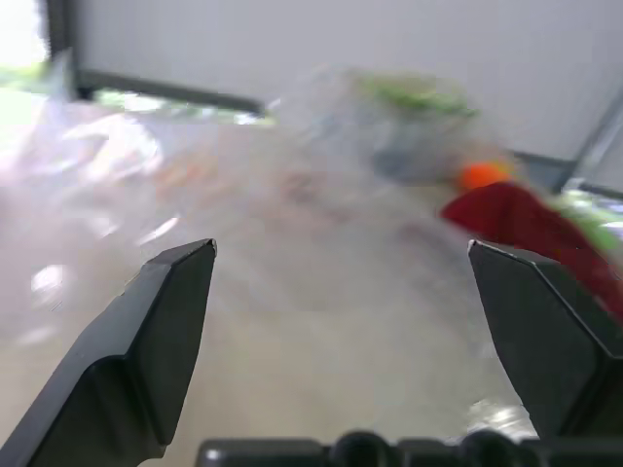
[INFO] lens-to-point at (508, 333) distance: 3 inches
[INFO] true distance the point at (561, 275) to the point at (143, 323): 3 inches
[INFO] the point at (544, 358)–the point at (167, 289) distance: 3 inches
[INFO] lens-to-point at (542, 425) distance: 3 inches
[INFO] the point at (544, 358) depth (from camera): 3 inches
